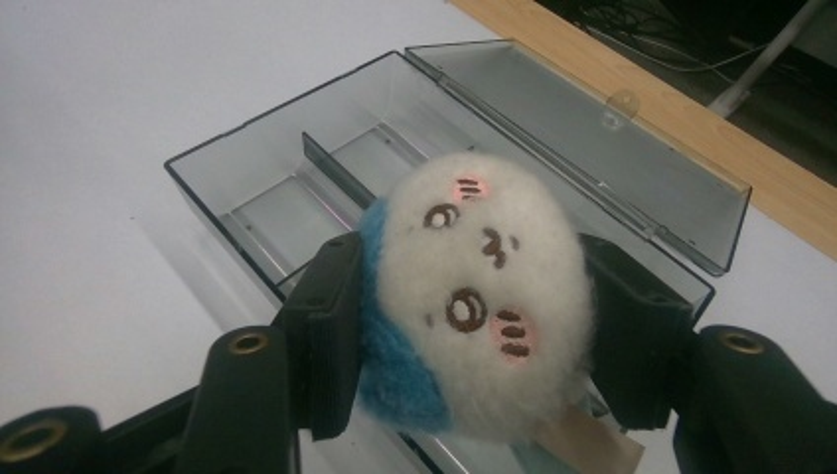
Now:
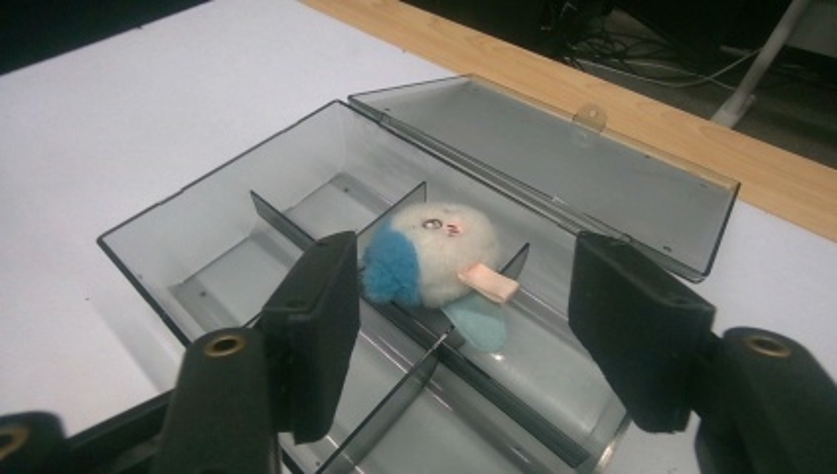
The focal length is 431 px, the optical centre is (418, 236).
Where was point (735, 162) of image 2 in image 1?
[744, 165]
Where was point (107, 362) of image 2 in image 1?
[157, 282]
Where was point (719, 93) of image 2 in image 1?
[717, 84]
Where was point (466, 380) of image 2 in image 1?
hidden
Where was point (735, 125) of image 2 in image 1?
[725, 118]
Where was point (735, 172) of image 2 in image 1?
[743, 174]
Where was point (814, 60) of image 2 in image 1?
[811, 64]
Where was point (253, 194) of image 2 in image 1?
[305, 135]
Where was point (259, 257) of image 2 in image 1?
[302, 198]
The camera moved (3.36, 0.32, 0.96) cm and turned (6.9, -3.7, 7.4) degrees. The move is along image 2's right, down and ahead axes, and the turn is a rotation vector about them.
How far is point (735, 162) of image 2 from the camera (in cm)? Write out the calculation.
Match in image 1: (744, 165)
Lens distortion: small
With the camera's turn undone = (744, 165) rotated by (-6.9, 3.7, -7.4) degrees = (774, 171)
Parallax in x = 774 − 735 = 39 px
Pixels from centre = 774 − 418 = 356 px
Depth = (focal length × move right − pixels from centre × move ahead) / parallax = (431 × 3.36 − 356 × 0.96) / 39 = (1448.16 − 341.76) / 39 = 1106.4 / 39 = 28.4 cm
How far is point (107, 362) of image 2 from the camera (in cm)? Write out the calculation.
Match in image 1: (157, 282)
Lens distortion: small
With the camera's turn undone = (157, 282) rotated by (-6.9, 3.7, -7.4) degrees = (199, 364)
Parallax in x = 199 − 107 = 92 px
Pixels from centre = 199 − 418 = -219 px
Depth = (focal length × move right − pixels from centre × move ahead) / parallax = (431 × 3.36 − (-219) × 0.96) / 92 = (1448.16 − (-210.24)) / 92 = 1658.4 / 92 = 18.0 cm
